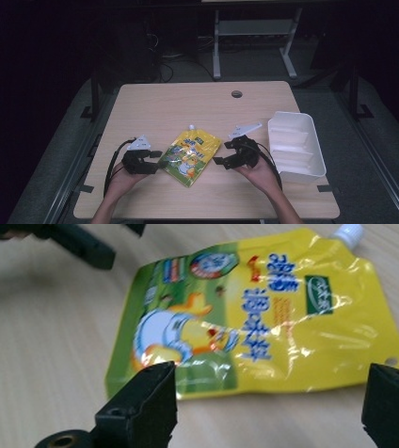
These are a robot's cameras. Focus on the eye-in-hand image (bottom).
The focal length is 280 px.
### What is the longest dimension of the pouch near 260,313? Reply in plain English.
That's around 20.5 centimetres.

